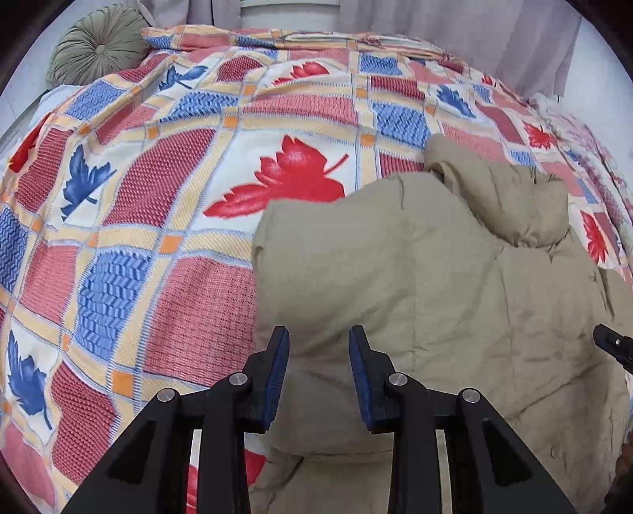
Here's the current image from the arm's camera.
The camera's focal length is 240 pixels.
What's the z-distance of the point at [484, 136] from the camera? Reply in plain English. 32.2 centimetres from the camera.
Tell me if the point at [228, 333] is farther away than the point at [360, 372]. Yes
Depth reading at the point at [263, 222]? Reply in plain English. Depth: 16.6 centimetres.
I wonder if the point at [463, 90] is further away from the camera than the point at [190, 208]. Yes
Compute the depth of the point at [321, 242] in camera coordinates. Reply in plain English. The point at [321, 242] sits about 15.6 centimetres away.
